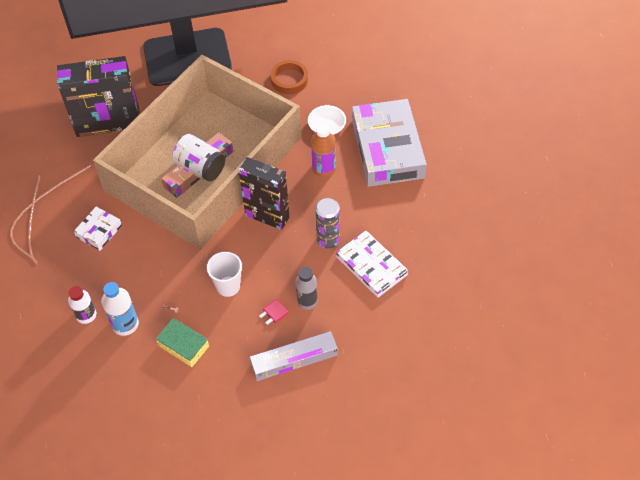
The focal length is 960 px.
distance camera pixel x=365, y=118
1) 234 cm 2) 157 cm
1
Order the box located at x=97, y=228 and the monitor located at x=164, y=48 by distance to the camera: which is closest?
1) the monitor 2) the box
2
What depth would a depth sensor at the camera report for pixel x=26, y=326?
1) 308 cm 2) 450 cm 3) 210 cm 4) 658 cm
3
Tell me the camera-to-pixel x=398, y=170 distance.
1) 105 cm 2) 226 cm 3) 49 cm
2
